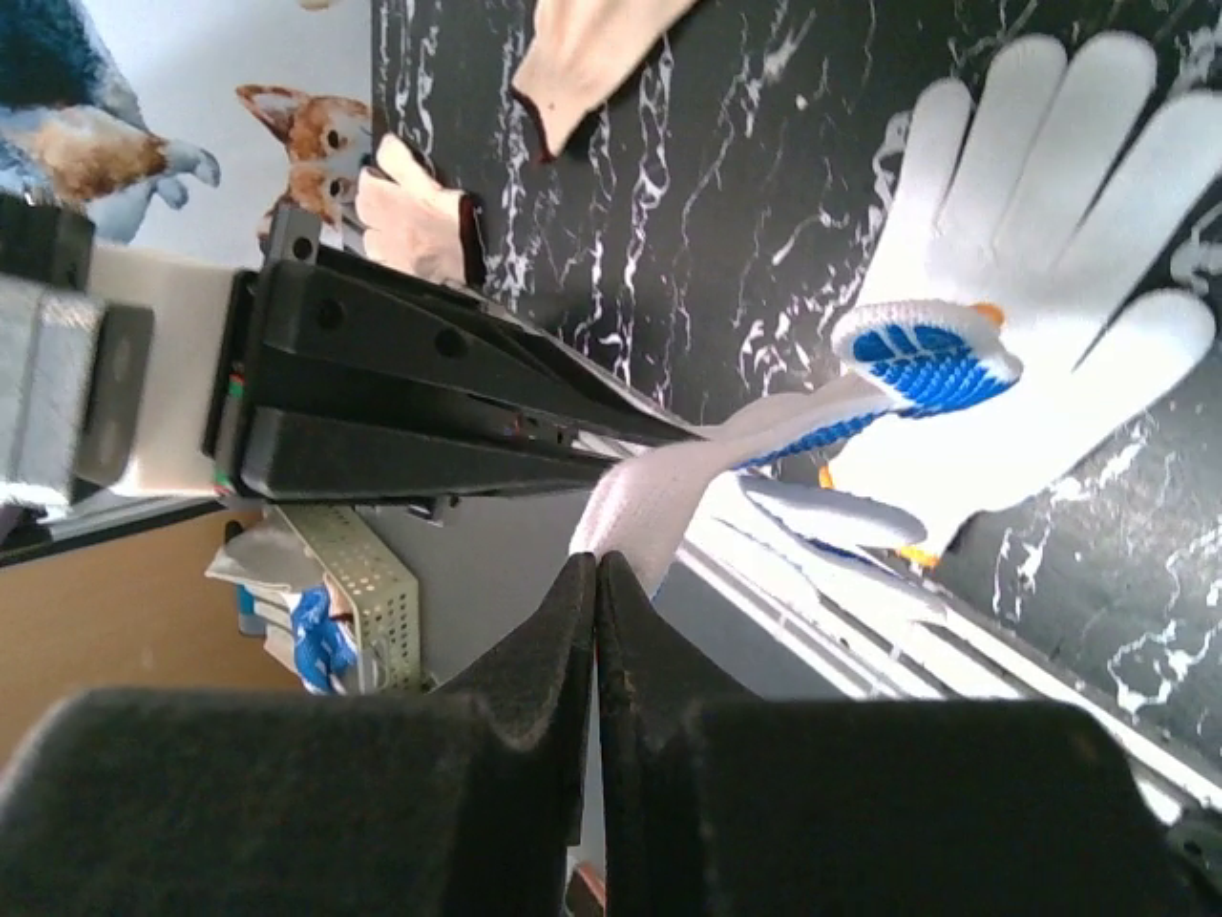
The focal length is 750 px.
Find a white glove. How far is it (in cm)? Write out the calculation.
Pixel: (1007, 224)
Endpoints: (1000, 508), (1087, 44)
Size in pixels = sqrt((1087 - 1000)^2 + (508 - 44)^2) = 472 px
Actual size: about 18.6 cm
Distance = focal length * actual size / size in pixels = 750 * 18.6 / 472 = 29.6 cm
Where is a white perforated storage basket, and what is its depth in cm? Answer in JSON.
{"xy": [371, 577], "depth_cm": 86.7}
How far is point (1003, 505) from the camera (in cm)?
33.8
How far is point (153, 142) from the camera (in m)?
0.655
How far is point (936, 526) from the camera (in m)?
0.358
